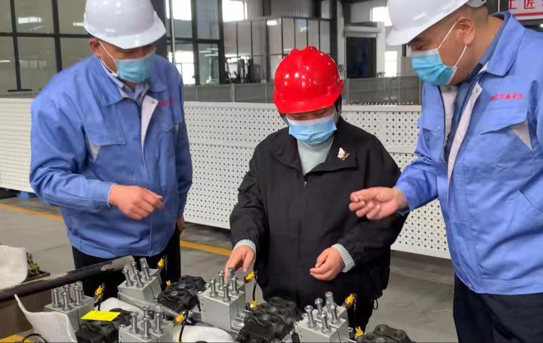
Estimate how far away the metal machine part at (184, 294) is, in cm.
155.2
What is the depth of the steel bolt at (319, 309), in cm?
128.8
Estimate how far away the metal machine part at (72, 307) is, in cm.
153.0
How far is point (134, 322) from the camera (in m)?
1.299
